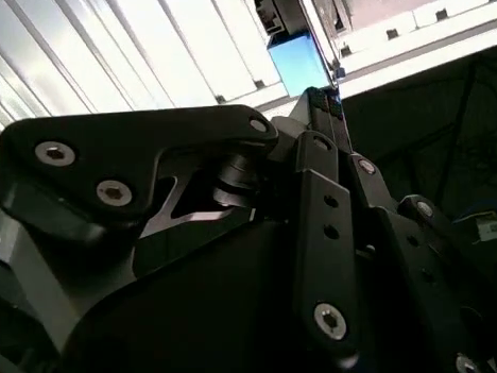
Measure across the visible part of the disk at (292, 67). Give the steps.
Actual span ≈ 2.0 cm
Opposite edges: (278, 74), (319, 56)
Apparent span = √((319 - 278)² + (74 - 56)²) = 45 px
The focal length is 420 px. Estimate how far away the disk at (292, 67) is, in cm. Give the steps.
Depth = focal length · actual span / apparent span = 420 · 2.0 / 45 = 18.7 cm
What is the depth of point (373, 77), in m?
0.36
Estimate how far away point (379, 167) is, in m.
1.40
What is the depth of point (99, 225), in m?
0.07
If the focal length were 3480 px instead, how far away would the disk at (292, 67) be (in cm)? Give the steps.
Depth = focal length · actual span / apparent span = 3480 · 2.0 / 45 = 154.7 cm
